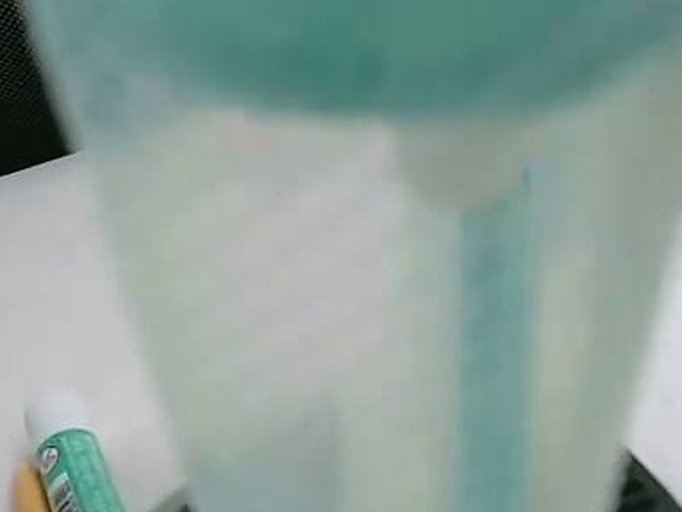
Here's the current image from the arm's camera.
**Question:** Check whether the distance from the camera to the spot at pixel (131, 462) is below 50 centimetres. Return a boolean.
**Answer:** true

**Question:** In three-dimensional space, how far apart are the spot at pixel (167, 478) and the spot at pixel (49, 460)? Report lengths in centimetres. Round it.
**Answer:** 3

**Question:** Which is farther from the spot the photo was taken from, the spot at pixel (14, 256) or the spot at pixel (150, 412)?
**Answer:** spot at pixel (14, 256)

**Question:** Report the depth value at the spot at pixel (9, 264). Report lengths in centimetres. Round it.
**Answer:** 36

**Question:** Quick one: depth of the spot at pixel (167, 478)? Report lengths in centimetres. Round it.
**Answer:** 25

